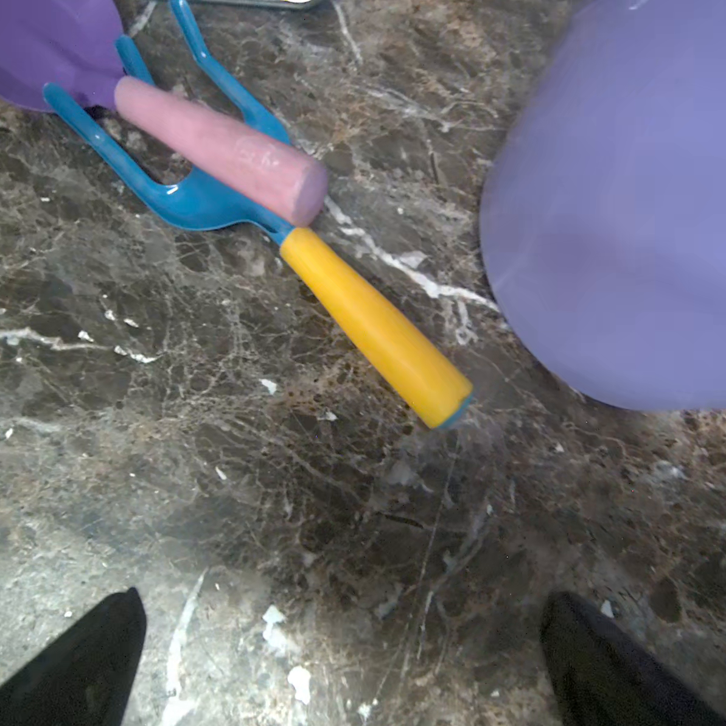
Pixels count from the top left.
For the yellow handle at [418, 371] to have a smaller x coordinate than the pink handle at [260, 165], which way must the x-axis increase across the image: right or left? left
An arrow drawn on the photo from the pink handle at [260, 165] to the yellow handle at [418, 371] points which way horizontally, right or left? right
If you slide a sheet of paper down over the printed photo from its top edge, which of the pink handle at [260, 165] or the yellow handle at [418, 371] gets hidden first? the pink handle
